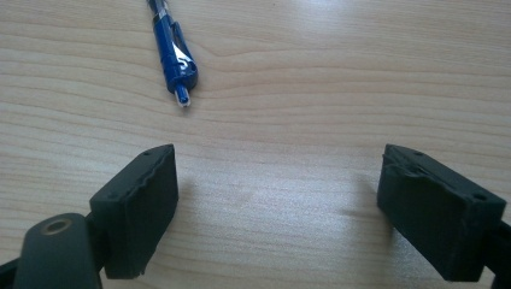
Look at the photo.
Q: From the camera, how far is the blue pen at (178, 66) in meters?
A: 0.126
